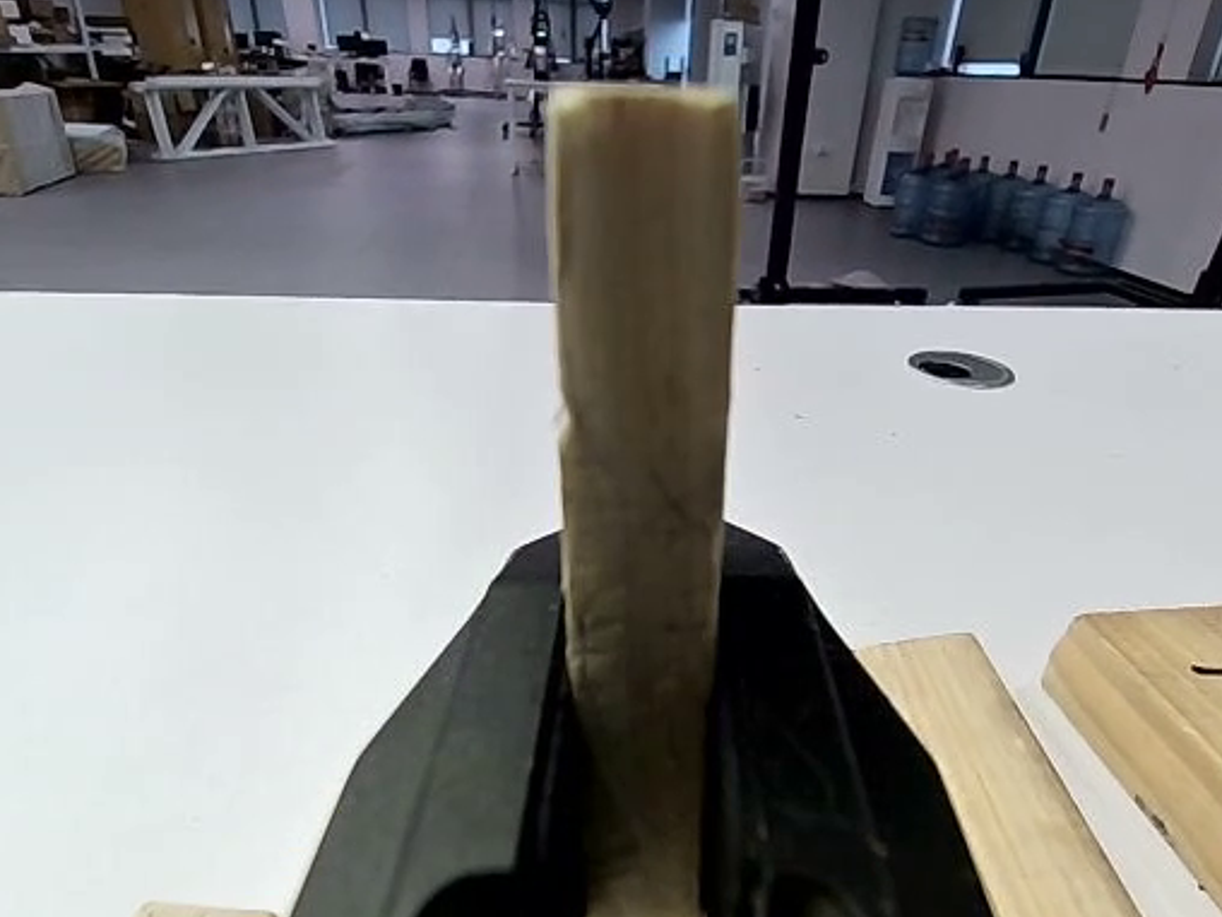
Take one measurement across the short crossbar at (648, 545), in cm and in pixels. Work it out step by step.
True size ≈ 1.3 cm
Opposite edges: (561, 545), (722, 545)
Size in the image = 722 - 561 = 161 px
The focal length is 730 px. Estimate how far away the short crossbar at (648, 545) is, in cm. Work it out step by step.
Depth = focal length · true size / size in the image = 730 · 1.3 / 161 = 5.9 cm
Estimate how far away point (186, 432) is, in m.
0.31
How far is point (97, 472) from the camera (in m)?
0.28
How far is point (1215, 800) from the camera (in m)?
0.15
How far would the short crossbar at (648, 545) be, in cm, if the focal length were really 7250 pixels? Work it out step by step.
Depth = focal length · true size / size in the image = 7250 · 1.3 / 161 = 58.5 cm
